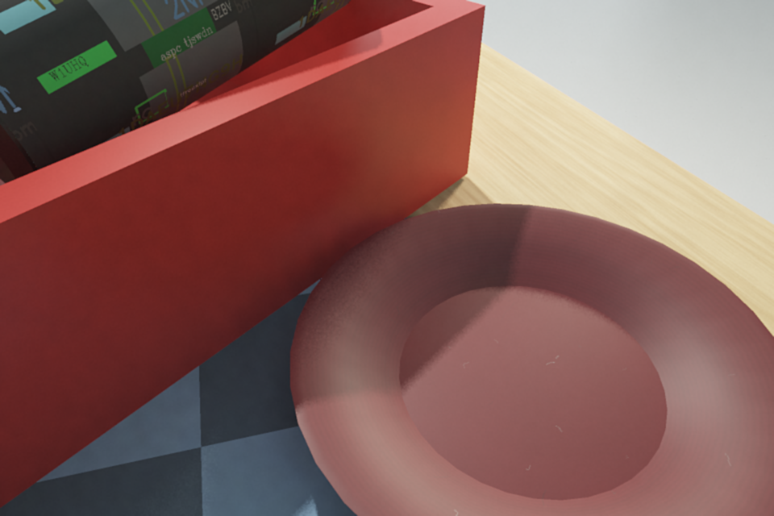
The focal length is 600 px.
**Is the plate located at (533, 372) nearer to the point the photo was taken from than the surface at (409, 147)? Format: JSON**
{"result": true}

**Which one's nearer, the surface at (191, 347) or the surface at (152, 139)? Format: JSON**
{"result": "surface at (152, 139)"}

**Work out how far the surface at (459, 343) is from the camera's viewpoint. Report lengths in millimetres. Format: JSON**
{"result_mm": 193}

